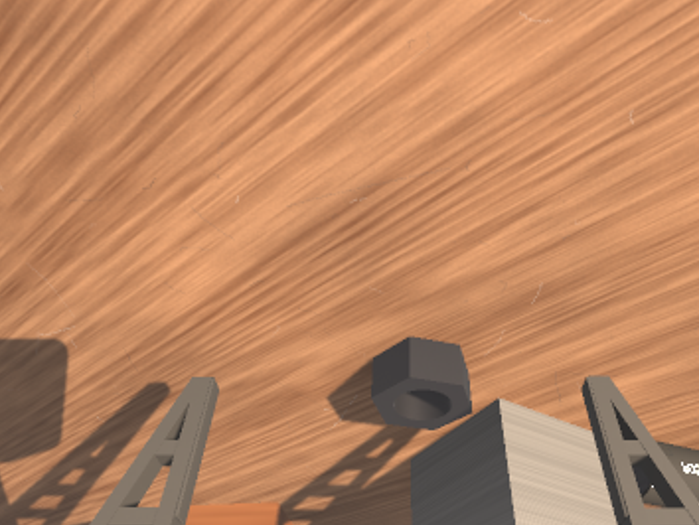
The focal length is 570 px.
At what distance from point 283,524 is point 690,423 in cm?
17.0

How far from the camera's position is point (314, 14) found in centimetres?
9.7

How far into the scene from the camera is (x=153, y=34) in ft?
0.33

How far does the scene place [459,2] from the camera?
0.09 meters

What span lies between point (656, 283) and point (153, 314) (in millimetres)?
131

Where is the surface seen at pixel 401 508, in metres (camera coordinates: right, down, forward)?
(0.023, 0.107, 0.246)

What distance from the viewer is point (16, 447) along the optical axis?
0.22 m

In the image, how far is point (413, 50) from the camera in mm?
99

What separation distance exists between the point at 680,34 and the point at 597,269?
0.190 ft

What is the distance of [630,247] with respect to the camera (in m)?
0.13

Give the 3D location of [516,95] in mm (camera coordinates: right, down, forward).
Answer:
(31, -31, 104)

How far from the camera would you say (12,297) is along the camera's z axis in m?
0.16

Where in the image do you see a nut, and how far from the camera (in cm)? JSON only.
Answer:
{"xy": [421, 374], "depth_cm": 15.0}

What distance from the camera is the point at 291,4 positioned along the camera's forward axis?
3.77 inches
